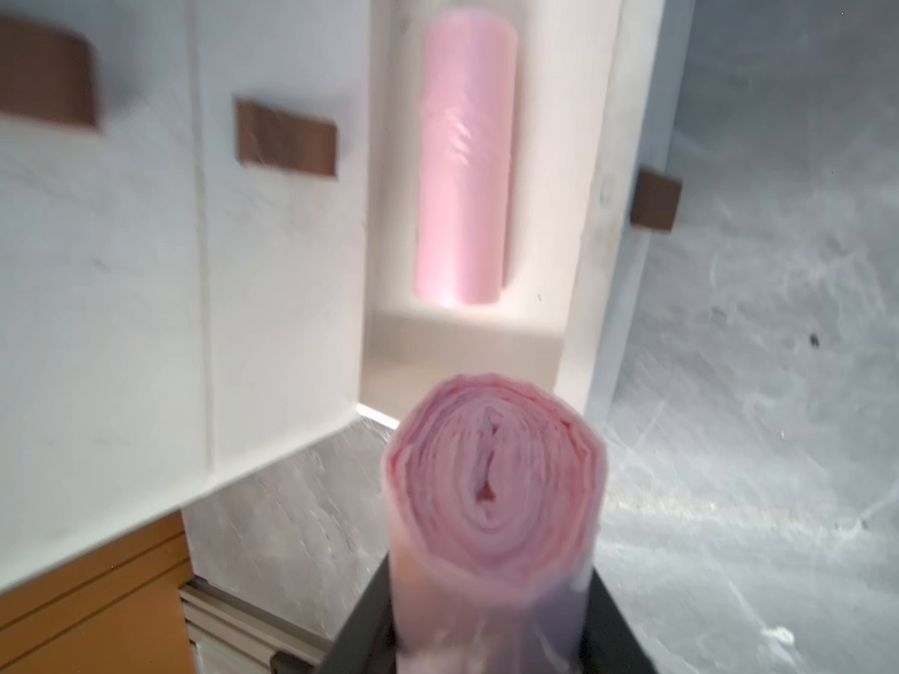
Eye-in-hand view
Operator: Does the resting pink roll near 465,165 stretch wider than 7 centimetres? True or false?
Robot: False
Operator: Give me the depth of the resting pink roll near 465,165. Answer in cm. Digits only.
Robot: 19.9
